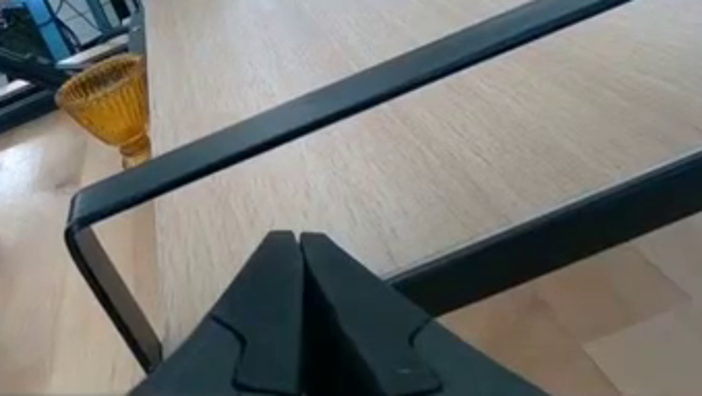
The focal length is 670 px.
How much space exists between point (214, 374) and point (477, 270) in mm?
69

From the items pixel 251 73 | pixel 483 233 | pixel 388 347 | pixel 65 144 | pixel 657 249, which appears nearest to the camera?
pixel 388 347

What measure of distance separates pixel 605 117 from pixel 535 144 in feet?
0.049

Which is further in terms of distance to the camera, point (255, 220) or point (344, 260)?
point (255, 220)

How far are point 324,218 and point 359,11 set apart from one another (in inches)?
4.78

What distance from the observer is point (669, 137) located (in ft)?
0.429

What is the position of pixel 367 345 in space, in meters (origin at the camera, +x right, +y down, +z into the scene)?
(0.001, 0.015, 0.073)

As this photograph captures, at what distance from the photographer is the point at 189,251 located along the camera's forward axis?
0.463 ft

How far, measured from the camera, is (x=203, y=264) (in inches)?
5.40

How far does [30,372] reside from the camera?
35.3 centimetres

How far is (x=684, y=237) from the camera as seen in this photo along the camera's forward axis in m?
0.311

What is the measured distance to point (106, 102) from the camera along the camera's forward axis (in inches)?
17.20

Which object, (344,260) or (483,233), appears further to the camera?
(483,233)

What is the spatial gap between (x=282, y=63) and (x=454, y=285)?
0.383 ft

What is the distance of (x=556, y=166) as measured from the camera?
0.436 ft

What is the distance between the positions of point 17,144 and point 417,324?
0.674 metres

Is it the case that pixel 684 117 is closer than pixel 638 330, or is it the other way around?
pixel 684 117

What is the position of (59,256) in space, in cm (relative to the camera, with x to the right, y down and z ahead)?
(-20.2, 4.1, 44.4)

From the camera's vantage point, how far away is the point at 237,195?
15.4 cm

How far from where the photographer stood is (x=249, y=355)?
0.219 ft

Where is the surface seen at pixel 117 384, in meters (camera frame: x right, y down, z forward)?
(-0.117, 0.093, 0.328)

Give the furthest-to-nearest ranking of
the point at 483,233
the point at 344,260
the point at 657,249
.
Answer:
the point at 657,249 → the point at 483,233 → the point at 344,260

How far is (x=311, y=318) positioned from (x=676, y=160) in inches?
2.91
